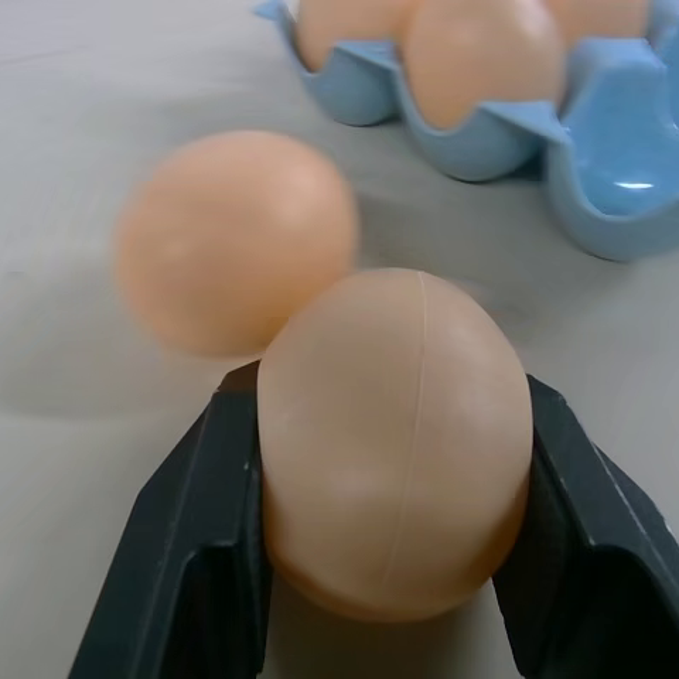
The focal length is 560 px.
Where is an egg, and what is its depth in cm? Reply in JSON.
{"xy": [395, 406], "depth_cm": 6.5}
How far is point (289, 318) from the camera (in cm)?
8.5
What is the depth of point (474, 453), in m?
0.064
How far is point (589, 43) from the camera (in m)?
0.149
